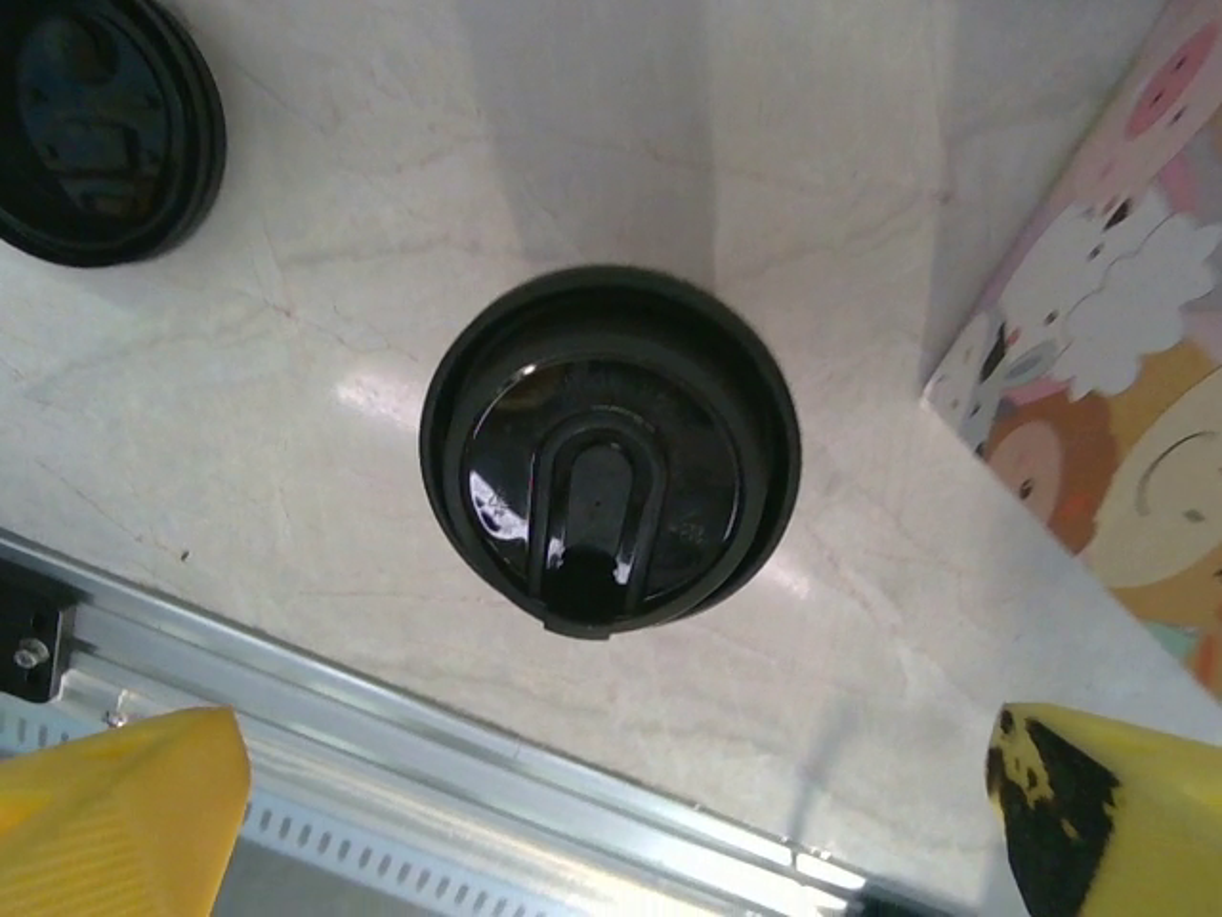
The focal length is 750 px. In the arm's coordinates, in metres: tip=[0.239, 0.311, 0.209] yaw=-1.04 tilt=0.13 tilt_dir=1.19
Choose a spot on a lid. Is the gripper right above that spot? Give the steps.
Lid: at (608, 430)
Spot straight below the gripper: (638, 503)
Gap right in the picture ≈ -0.007 m
Gap up in the picture ≈ 0.017 m
Picture right, in the arm's axes = (cos(yaw), sin(yaw)) = (cos(-1.04), sin(-1.04)) = (0.506, -0.862)
Picture up, in the arm's axes = (-sin(yaw), cos(yaw)) = (0.862, 0.506)
Move = gap right · picture right + gap up · picture up = -0.007 · (0.506, -0.862) + 0.017 · (0.862, 0.506) = (0.011, 0.015) m
Target = tip + move = (0.239, 0.311) + (0.011, 0.015) = (0.250, 0.326) m
Distance to move = √(0.011² + 0.015²) = 0.019 m
Lined up (within 0.02 m)? 0.019 < 0.02, so yes
